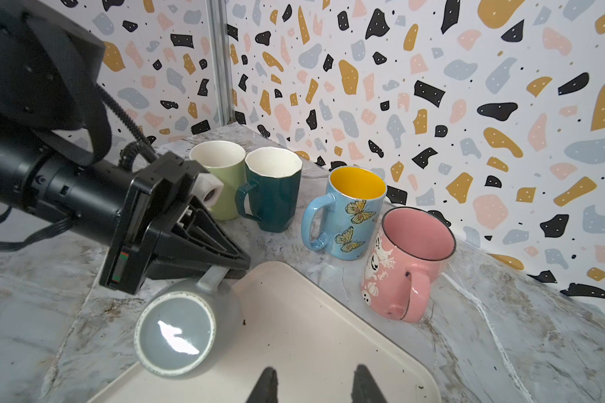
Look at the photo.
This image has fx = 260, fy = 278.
Operator: Viewing this photo the right way up, on which side of the teal mug at <273, 163> does the pink mug at <415, 241> appear: left or right?
Robot: right
Operator: If you traced a finger across the picture starting from its right side, would it hit the pink mug at <415, 241> after the teal mug at <273, 163>?
Robot: no
